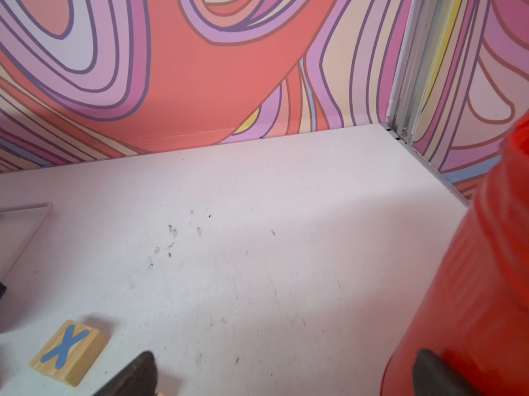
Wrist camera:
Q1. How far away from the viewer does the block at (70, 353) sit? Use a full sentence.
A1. The picture puts the block at (70, 353) at a depth of 17.5 centimeters.

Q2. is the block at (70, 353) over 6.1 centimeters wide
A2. No.

